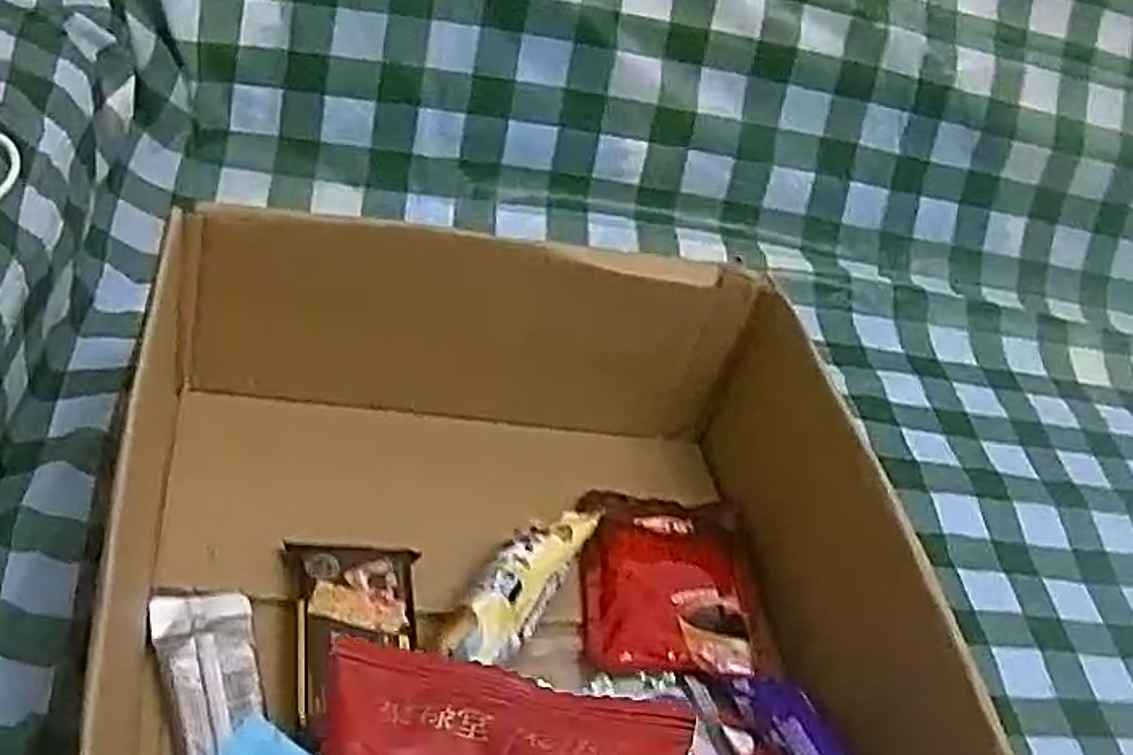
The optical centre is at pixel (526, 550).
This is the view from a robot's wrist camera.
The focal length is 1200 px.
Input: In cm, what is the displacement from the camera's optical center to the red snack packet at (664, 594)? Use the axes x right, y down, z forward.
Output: (7.7, 2.9, 51.4)
